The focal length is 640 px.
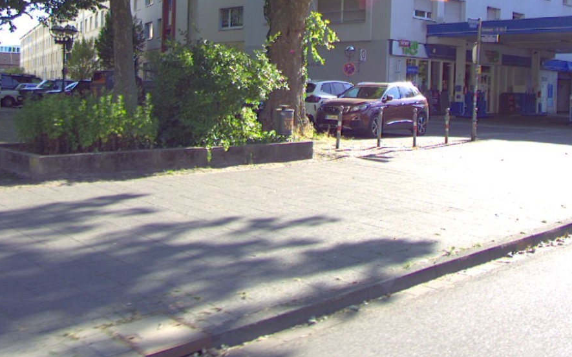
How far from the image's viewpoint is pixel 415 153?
44.9 feet

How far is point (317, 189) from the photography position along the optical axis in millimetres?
8811

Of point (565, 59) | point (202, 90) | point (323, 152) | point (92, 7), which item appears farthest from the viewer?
point (565, 59)

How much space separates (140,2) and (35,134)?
47.9m

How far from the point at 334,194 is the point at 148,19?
4707 centimetres

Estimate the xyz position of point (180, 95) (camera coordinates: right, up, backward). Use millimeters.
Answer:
(-1848, 1394, -11071)

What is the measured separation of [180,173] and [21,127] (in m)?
2.37

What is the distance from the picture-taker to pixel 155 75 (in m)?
10.8

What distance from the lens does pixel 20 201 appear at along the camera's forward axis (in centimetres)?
691

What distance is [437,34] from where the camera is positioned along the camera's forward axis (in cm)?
3487

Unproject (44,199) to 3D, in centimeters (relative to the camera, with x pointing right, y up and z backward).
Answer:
(-270, -24, -700)

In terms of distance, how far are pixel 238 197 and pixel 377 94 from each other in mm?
12177

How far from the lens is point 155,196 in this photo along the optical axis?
25.0 feet

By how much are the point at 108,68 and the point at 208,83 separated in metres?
13.3

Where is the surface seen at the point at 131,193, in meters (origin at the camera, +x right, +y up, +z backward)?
(-1.88, -0.19, -7.68)

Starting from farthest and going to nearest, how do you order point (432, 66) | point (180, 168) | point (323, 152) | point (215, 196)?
point (432, 66) → point (323, 152) → point (180, 168) → point (215, 196)

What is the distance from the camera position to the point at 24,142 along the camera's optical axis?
951 cm

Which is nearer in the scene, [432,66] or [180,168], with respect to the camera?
[180,168]

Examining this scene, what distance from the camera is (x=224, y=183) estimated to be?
888 centimetres

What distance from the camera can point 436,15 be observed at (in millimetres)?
35985

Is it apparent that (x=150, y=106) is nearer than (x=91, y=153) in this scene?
No

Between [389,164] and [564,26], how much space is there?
894 inches

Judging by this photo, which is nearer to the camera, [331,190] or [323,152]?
[331,190]
